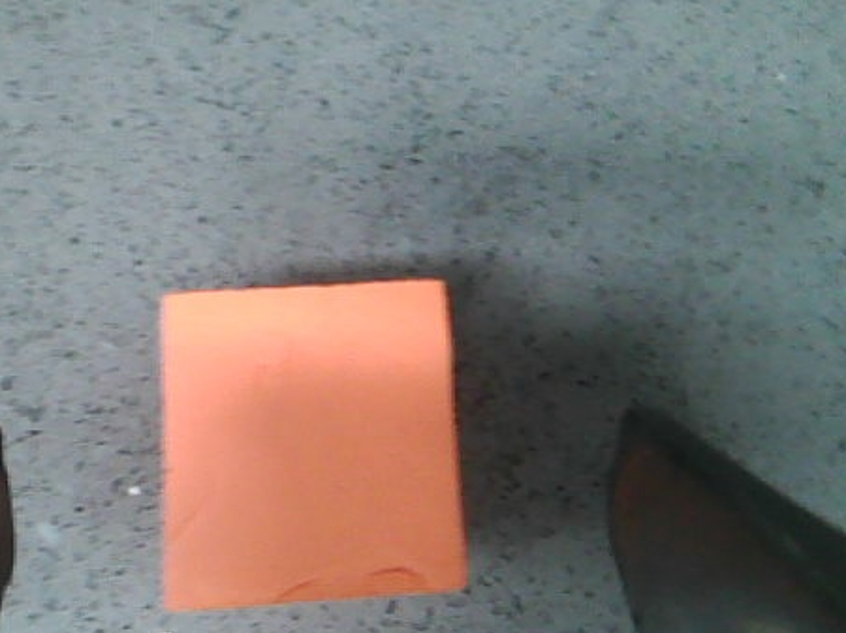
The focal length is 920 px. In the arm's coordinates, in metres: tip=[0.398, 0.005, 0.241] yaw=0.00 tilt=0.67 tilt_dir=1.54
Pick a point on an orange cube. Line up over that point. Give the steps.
Orange cube: pixel (311, 470)
Spot straight below the gripper: (322, 502)
Offset right in the picture ≈ -0.002 m
Offset up in the picture ≈ 0.006 m
Picture right, in the arm's axes = (cos(yaw), sin(yaw)) = (cos(0.00), sin(0.00)) = (1.000, 0.000)
Picture up, in the arm's axes = (-sin(yaw), cos(yaw)) = (0.000, 1.000)
Move = offset right × picture right + offset up × picture up = -0.002 × (1.000, 0.000) + 0.006 × (0.000, 1.000) = (-0.002, 0.006) m
New position = tip + move = (0.398, 0.005) + (-0.002, 0.006) = (0.396, 0.011) m
Distance to move = √((-0.002)² + 0.006²) = 0.006 m
Lined up before the move (within 0.02 m)? 0.006 < 0.02, so yes
